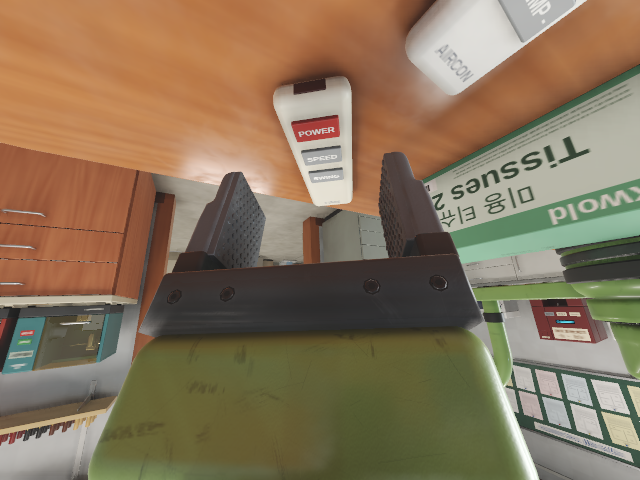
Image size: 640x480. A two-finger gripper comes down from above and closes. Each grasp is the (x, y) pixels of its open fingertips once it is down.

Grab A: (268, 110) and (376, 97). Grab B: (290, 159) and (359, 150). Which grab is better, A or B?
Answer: B

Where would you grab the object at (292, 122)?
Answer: [[288, 162], [362, 153]]

